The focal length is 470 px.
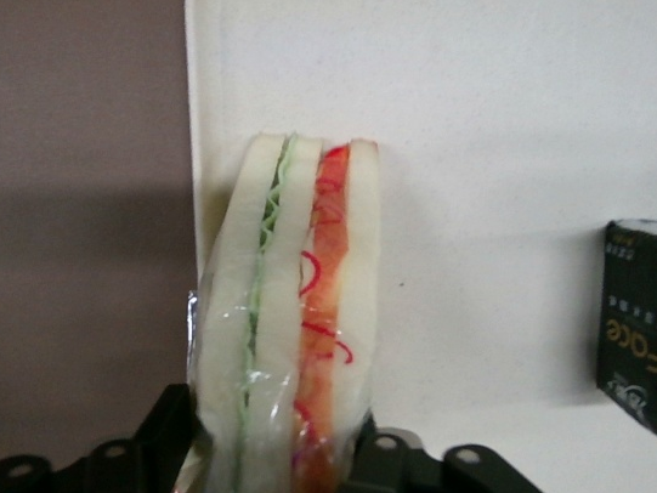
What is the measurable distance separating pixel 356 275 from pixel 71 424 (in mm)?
164

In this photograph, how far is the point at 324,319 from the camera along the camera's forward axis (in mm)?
129

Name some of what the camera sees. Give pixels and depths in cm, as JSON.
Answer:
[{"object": "sandwich", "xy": [289, 332], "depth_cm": 12.6}]

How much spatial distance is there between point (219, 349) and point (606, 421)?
0.185 m

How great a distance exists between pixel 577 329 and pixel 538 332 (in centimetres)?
1.7

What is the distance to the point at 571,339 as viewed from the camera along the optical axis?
0.204 m

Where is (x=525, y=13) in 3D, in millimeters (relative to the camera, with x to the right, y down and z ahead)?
(75, -89, 180)

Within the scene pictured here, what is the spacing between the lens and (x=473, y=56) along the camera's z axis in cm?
18.3

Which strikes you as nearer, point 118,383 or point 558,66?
point 558,66

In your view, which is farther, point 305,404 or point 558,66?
point 558,66

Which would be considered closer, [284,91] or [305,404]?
[305,404]

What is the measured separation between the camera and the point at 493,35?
0.182 m

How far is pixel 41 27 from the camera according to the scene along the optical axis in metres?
0.183

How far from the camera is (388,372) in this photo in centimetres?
20.7

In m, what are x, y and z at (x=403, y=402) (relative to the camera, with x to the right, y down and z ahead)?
(0.034, 0.070, 0.210)

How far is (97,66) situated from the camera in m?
0.185

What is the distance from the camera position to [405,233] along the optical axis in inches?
7.71

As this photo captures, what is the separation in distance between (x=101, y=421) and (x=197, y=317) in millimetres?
118
